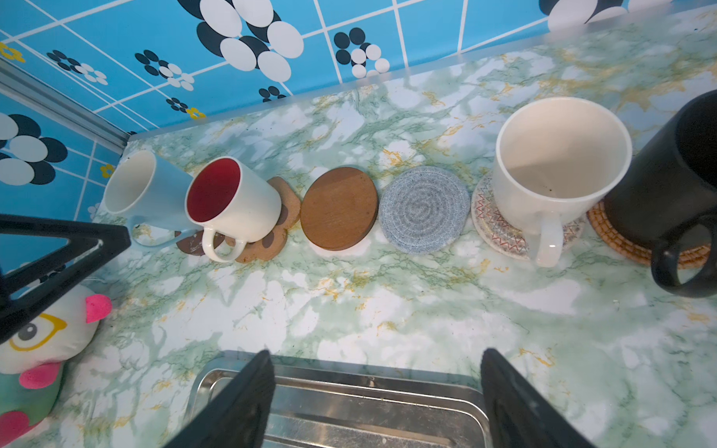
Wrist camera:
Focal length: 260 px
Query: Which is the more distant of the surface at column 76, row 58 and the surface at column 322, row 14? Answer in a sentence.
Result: The more distant is the surface at column 76, row 58.
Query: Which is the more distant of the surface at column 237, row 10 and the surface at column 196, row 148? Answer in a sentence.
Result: The more distant is the surface at column 196, row 148.
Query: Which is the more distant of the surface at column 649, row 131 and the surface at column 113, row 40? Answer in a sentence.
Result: The more distant is the surface at column 113, row 40.
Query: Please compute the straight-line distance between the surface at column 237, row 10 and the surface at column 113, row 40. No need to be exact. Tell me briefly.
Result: About 0.24 m.
